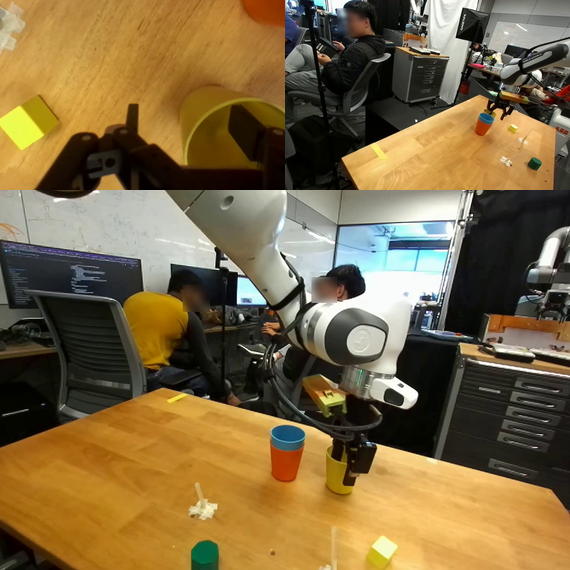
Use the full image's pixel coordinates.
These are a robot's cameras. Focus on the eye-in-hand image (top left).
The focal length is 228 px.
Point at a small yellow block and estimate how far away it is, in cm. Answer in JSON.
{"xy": [27, 122], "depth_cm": 20.1}
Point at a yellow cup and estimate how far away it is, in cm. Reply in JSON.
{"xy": [200, 103], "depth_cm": 16.8}
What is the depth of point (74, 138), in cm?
11.4
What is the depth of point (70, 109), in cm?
22.9
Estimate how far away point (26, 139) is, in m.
0.205
